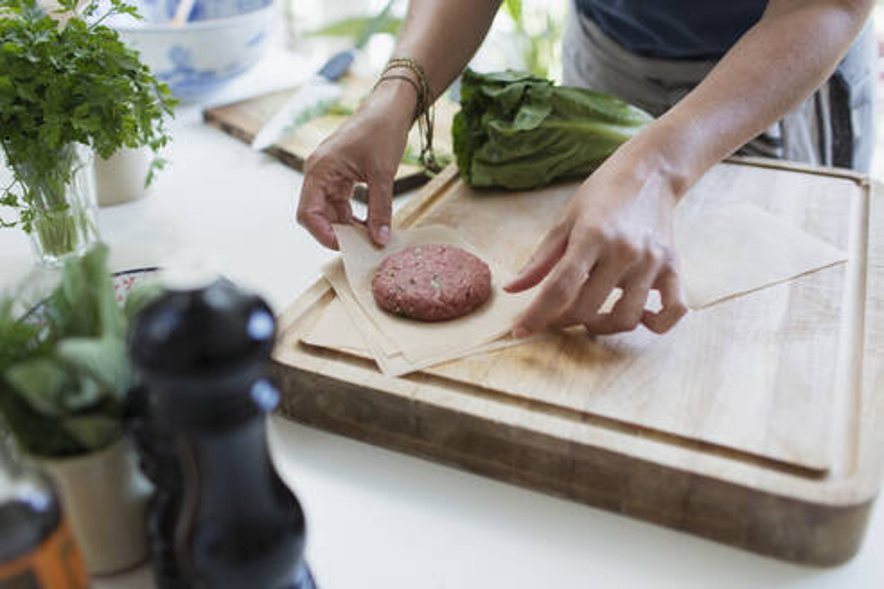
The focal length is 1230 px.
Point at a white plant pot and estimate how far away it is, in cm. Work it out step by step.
Location: (105, 505)
Edge pixels: (88, 455), (123, 570)
Span in pixels = sqrt((123 - 88)**2 + (570 - 455)**2) = 120 px
Physical span ~ 8.0 cm
Depth = focal length * physical span / span in pixels = 1230 * 8.0 / 120 = 82.0 cm
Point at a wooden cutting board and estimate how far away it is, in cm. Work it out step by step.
Location: (326, 126)
Edge pixels: (203, 115), (450, 140)
Span in pixels = sqrt((450 - 203)**2 + (140 - 115)**2) = 248 px
Physical span ~ 29.3 cm
Depth = focal length * physical span / span in pixels = 1230 * 29.3 / 248 = 145.3 cm
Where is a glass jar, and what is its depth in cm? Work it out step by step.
Location: (63, 205)
Edge pixels: (56, 264), (70, 144)
Span in pixels = sqrt((70 - 56)**2 + (264 - 144)**2) = 121 px
Physical span ~ 11.0 cm
Depth = focal length * physical span / span in pixels = 1230 * 11.0 / 121 = 111.8 cm
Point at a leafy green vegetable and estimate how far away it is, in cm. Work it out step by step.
Location: (536, 130)
Edge pixels: (453, 131), (651, 119)
Span in pixels = sqrt((651 - 453)**2 + (131 - 119)**2) = 198 px
Physical span ~ 20.6 cm
Depth = focal length * physical span / span in pixels = 1230 * 20.6 / 198 = 128.0 cm
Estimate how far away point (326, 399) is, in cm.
100.5
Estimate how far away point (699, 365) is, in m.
1.012
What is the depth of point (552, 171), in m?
1.287
